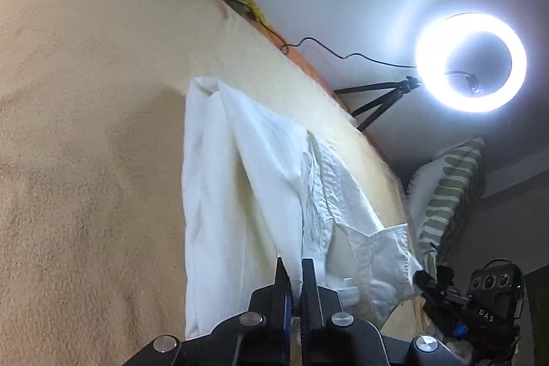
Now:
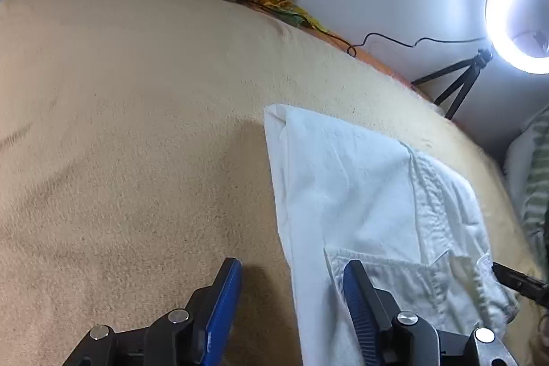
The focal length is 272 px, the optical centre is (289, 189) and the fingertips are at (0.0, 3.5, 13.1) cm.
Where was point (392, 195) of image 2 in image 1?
[290, 176]
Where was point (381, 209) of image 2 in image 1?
[278, 185]
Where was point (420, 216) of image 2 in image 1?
[311, 200]
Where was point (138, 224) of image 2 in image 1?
[67, 151]
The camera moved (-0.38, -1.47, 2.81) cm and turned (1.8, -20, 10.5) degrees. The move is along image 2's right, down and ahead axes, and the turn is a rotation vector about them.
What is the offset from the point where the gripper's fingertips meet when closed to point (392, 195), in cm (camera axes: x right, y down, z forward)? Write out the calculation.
In image 1: (290, 176)
Lens distortion: small
Corrected for the turn = (290, 176) rotated by (-1.8, 20, -10.5) degrees = (387, 175)
Parallax in y = 175 - 195 = -20 px
Pixels from centre = 175 - 189 = -14 px
Depth = (focal length · move down - pixels from centre · move ahead) / parallax = (272 · (-1.47) - (-14) · 2.81) / (-20) = (-399.84 - (-39.34)) / (-20) = -360.5 / (-20) = 18.0 cm
Right of the camera ≈ 7.3 cm
Down from the camera ≈ 0.4 cm
Offset = (right, down, depth) - fingertips = (7.3, 0.4, 18.0) - (0.0, 3.5, 13.1) = (7.3, -3.1, 4.9) cm
Would the fingertips close on that exact spot? no
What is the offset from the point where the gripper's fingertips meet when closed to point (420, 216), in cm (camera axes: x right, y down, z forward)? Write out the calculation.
In image 1: (311, 200)
Lens distortion: too large to triangulate
Depth ≈ 17.8 cm
Right of the camera ≈ 9.4 cm
Down from the camera ≈ 2.0 cm
Offset = (right, down, depth) - fingertips = (9.4, 2.0, 17.8) - (0.0, 3.5, 13.1) = (9.4, -1.5, 4.7) cm
Would the fingertips close on that exact spot? no
